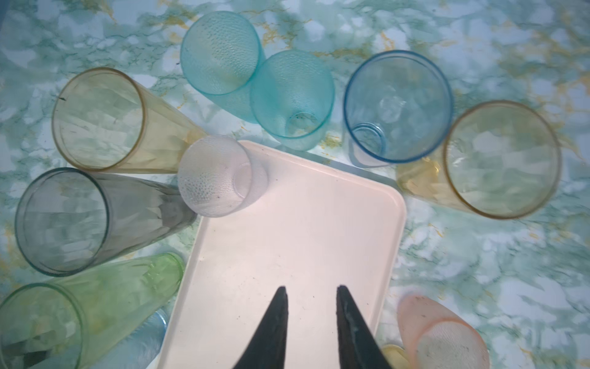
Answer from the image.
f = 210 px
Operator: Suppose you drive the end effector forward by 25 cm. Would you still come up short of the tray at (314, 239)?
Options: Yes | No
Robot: No
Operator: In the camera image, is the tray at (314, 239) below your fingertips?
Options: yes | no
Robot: no
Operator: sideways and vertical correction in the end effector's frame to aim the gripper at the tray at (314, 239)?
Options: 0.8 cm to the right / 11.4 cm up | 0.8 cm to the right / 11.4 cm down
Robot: 0.8 cm to the right / 11.4 cm down
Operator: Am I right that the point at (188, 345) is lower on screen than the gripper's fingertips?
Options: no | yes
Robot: yes
